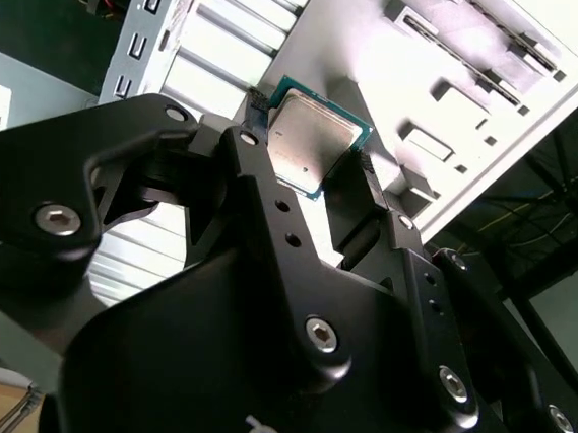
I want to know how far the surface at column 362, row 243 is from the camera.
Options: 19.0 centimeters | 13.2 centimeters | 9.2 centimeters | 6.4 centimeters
13.2 centimeters
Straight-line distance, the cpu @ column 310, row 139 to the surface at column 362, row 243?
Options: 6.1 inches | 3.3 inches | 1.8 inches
1.8 inches
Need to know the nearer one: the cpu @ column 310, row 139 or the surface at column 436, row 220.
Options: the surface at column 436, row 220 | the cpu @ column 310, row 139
the cpu @ column 310, row 139
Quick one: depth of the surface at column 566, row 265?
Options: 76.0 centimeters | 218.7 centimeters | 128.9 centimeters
128.9 centimeters
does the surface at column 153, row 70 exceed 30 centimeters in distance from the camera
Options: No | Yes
No
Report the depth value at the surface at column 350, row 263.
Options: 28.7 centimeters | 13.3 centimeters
13.3 centimeters
